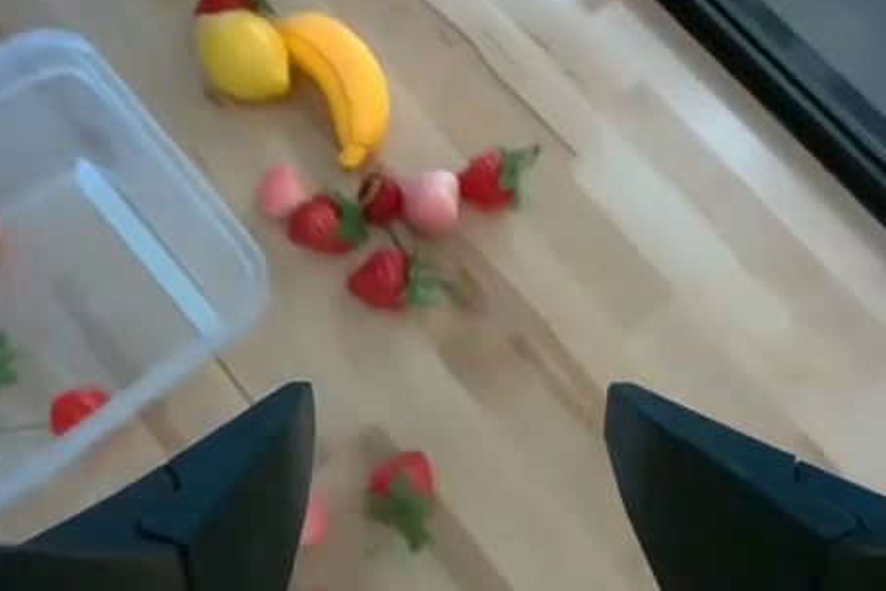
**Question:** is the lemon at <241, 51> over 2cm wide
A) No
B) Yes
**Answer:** B

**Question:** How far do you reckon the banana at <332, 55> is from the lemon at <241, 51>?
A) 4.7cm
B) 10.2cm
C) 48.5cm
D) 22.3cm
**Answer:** A

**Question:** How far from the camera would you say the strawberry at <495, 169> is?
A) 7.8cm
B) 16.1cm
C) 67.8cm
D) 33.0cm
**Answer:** D

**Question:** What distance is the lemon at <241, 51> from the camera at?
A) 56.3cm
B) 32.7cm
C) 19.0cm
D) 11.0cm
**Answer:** B

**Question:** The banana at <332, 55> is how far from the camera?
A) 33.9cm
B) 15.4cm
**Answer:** A

